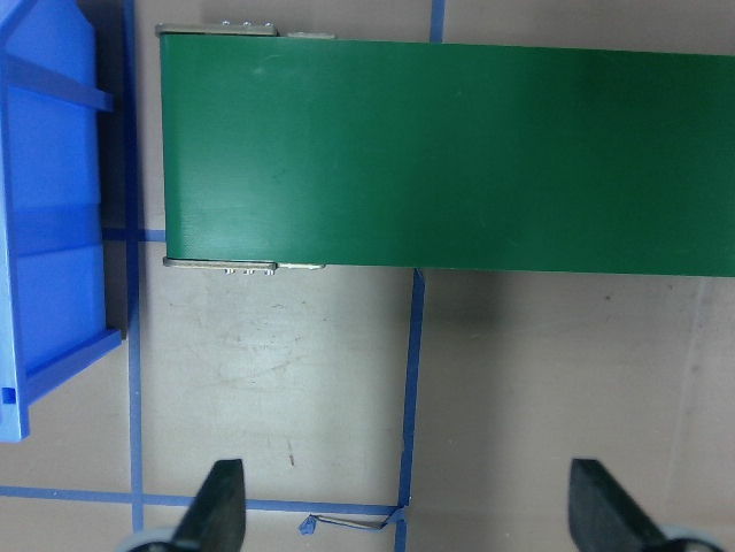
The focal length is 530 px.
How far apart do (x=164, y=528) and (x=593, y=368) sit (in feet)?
1.339

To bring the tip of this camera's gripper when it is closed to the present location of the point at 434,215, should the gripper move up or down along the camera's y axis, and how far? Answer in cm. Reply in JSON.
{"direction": "up", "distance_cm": 10.1}

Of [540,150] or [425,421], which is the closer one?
[540,150]

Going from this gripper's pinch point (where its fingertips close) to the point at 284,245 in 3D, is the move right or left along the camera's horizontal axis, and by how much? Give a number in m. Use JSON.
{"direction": "left", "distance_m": 0.073}

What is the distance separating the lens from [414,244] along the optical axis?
372mm

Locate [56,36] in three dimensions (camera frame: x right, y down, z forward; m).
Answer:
(-0.208, -0.160, 0.351)

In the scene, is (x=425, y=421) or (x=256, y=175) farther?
(x=425, y=421)

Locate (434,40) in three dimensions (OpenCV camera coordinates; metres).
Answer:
(0.050, -0.185, 0.415)

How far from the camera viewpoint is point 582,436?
471 mm

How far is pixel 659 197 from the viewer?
0.369m

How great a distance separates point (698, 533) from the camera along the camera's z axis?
0.486 meters

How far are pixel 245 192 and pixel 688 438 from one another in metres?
0.433

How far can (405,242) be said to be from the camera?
0.372 m

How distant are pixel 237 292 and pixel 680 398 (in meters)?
0.395

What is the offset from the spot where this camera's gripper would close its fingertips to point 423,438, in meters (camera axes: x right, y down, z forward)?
(0.034, 0.084, 0.310)

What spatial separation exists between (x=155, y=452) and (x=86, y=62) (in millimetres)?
324

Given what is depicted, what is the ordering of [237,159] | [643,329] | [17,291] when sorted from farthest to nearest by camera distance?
1. [643,329]
2. [237,159]
3. [17,291]

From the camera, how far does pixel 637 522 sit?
112mm

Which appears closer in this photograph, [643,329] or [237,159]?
[237,159]

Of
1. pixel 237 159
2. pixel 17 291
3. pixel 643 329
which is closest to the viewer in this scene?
pixel 17 291

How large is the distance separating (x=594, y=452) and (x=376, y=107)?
35.2cm

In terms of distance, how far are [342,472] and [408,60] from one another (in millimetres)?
343

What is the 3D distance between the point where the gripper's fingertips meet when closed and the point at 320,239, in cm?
23.2

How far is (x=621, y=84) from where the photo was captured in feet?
1.172

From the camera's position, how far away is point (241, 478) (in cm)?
14.2

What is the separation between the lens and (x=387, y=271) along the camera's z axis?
44.6cm

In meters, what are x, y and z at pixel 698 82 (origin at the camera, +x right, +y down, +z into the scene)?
(0.221, -0.132, 0.357)
